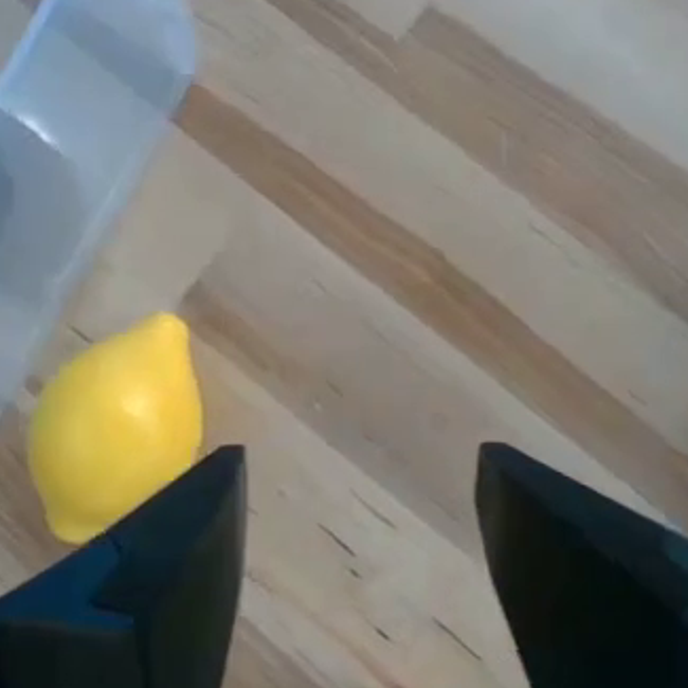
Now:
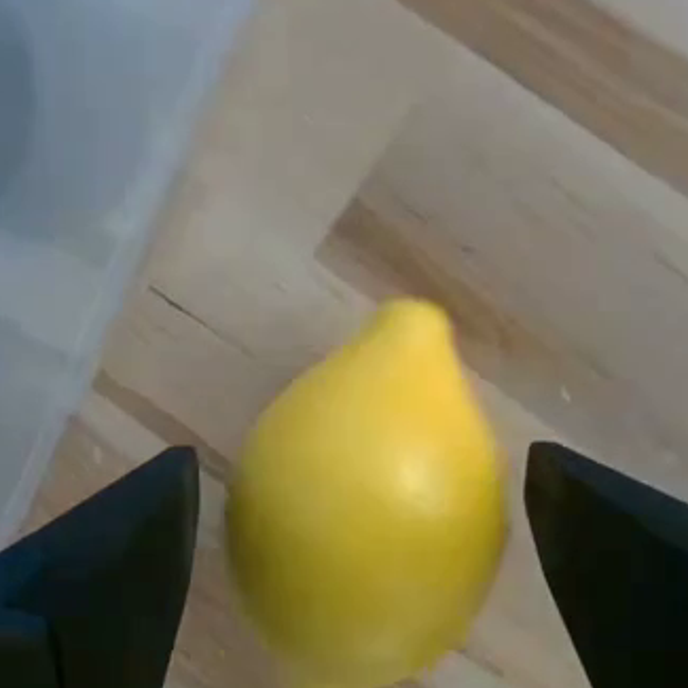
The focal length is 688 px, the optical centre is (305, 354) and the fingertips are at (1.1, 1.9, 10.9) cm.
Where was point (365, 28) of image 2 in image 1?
[212, 183]
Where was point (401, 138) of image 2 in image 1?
[229, 247]
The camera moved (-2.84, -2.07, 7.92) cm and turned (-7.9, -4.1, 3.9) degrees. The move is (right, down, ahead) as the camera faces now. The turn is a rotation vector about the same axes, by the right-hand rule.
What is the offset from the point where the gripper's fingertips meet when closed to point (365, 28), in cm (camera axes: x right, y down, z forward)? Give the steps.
In image 1: (212, 183)
Lens distortion: small
Corrected for the turn = (212, 183) rotated by (7.9, 4.1, -3.9) degrees = (244, 85)
Shift in x = 244 - 365 = -121 px
Pixels from centre = 244 - 305 = -61 px
Depth = (focal length * move right - pixels from centre * move ahead) / shift = (688 * (-2.84) - (-61) * 7.92) / (-121) = (-1953.92 - (-483.12)) / (-121) = -1470.8 / (-121) = 12.2 cm
Right of the camera = (x - centre x) * depth / focal length = (365 - 305) * 12.2 / 688 = 1.1 cm
Down from the camera = (y - centre y) * depth / focal length = (28 - 354) * 12.2 / 688 = -5.8 cm
From the fingertips = (right, down, depth) - fingertips = (1.1, -5.8, 12.2) - (1.1, 1.9, 10.9) = (0.0, -7.7, 1.3) cm
Between the fingers? no
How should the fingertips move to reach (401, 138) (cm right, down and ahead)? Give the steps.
In image 1: (229, 247)
Lens distortion: small
Corrected for the turn = (229, 247) rotated by (7.9, 4.1, -3.9) degrees = (266, 152)
Shift in x = 266 - 401 = -135 px
Pixels from centre = 266 - 305 = -39 px
Depth = (focal length * move right - pixels from centre * move ahead) / shift = (688 * (-2.84) - (-39) * 7.92) / (-135) = (-1953.92 - (-308.88)) / (-135) = -1645.04 / (-135) = 12.2 cm
Right of the camera = (x - centre x) * depth / focal length = (401 - 305) * 12.2 / 688 = 1.7 cm
Down from the camera = (y - centre y) * depth / focal length = (138 - 354) * 12.2 / 688 = -3.8 cm
From the fingertips = (right, down, depth) - fingertips = (1.7, -3.8, 12.2) - (1.1, 1.9, 10.9) = (0.6, -5.7, 1.3) cm
Between the fingers? no
